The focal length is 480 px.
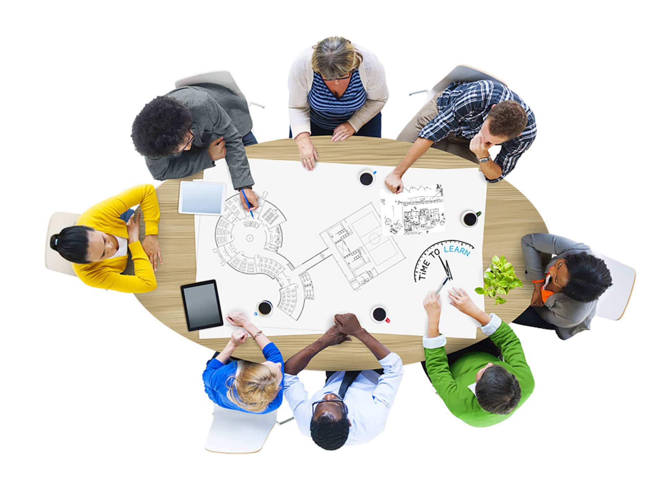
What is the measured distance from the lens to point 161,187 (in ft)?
8.97

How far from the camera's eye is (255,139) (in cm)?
301

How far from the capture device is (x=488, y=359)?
272 centimetres

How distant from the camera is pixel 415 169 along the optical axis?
2.74m

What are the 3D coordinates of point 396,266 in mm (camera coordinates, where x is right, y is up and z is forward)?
(365, -99, 2734)

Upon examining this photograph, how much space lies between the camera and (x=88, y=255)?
2.34 meters

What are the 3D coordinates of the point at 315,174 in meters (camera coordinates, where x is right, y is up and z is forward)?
(-0.09, 0.43, 2.76)

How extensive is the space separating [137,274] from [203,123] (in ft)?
2.92

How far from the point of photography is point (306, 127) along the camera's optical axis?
9.23ft

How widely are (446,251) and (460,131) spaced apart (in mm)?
690

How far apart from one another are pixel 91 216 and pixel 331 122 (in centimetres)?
145

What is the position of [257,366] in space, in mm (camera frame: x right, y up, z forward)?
(-386, -612, 2498)

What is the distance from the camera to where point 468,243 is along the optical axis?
273 centimetres

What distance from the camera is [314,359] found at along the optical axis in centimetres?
271

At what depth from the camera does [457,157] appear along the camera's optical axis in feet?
8.96

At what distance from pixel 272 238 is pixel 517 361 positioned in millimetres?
1507

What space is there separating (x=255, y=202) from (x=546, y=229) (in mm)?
1657

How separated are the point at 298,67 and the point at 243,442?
2120mm
